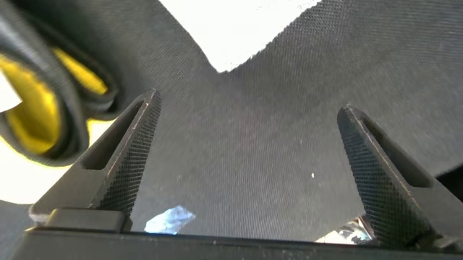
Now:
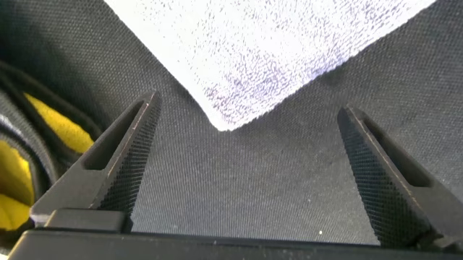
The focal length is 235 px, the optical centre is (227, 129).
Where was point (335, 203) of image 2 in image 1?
[324, 144]
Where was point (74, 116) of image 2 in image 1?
[88, 63]
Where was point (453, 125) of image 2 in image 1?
[422, 60]
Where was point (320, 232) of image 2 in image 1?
[313, 175]
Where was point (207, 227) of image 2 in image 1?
[209, 175]
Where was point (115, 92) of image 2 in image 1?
[124, 40]
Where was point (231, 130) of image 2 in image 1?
[228, 71]
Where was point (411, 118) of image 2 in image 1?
[385, 54]
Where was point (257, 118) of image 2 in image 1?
[251, 57]
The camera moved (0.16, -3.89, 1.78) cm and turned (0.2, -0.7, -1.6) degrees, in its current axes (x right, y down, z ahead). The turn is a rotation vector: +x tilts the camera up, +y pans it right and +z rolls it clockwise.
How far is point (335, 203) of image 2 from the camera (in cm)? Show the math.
Same point in image 1: (324, 144)
Lens distortion: small
Corrected for the turn = (324, 144) rotated by (-0.2, 0.7, 1.6) degrees = (327, 148)
Shift in y = 148 - 203 = -55 px
Pixels from centre = 148 - 129 = 19 px
Depth = (focal length * move down - pixels from centre * move ahead) / shift = (235 * (-3.89) - 19 * 1.78) / (-55) = (-914.15 - 33.82) / (-55) = -947.97 / (-55) = 17.2 cm
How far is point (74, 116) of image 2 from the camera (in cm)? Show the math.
Same point in image 1: (88, 63)
Lens distortion: small
Corrected for the turn = (88, 63) rotated by (-0.2, 0.7, 1.6) degrees = (94, 61)
Shift in y = 61 - 116 = -55 px
Pixels from centre = 61 - 129 = -68 px
Depth = (focal length * move down - pixels from centre * move ahead) / shift = (235 * (-3.89) - (-68) * 1.78) / (-55) = (-914.15 - (-121.04)) / (-55) = -793.11 / (-55) = 14.4 cm
